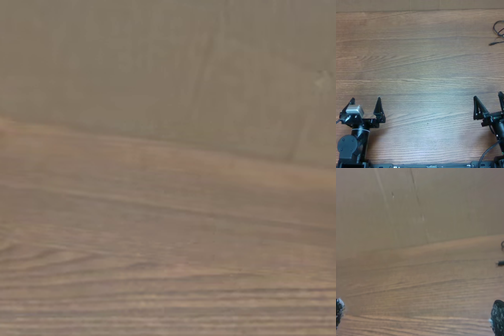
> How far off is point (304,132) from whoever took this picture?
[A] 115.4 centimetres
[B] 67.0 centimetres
[B] 67.0 centimetres
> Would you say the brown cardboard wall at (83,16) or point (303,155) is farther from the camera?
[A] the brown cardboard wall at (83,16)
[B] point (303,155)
[B] point (303,155)
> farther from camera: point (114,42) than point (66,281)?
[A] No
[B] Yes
[B] Yes
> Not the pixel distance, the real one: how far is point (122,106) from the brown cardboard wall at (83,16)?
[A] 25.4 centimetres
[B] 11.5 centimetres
[B] 11.5 centimetres
